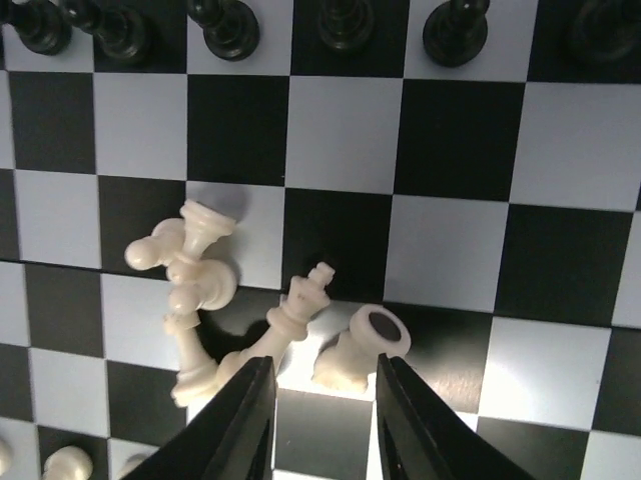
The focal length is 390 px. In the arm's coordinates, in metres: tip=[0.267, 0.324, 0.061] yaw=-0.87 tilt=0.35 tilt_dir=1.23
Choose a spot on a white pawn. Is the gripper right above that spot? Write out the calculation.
White pawn: pixel (70, 464)
Spot straight below the gripper: (336, 350)
Gap right in the image ≈ -0.100 m
Gap up in the image ≈ -0.055 m
Image right, in the arm's axes = (cos(yaw), sin(yaw)) = (cos(-0.87), sin(-0.87)) = (0.645, -0.764)
Image up, in the arm's axes = (-sin(yaw), cos(yaw)) = (0.764, 0.645)
Move = gap right * image right + gap up * image up = -0.100 * (0.645, -0.764) + (-0.055) * (0.764, 0.645) = (-0.107, 0.041) m
Target = tip + move = (0.267, 0.324) + (-0.107, 0.041) = (0.160, 0.365) m
Length of the move = sqrt((-0.107)^2 + 0.041^2) = 0.115 m
Lined up (within 0.02 m)? 0.115 >= 0.02, so no
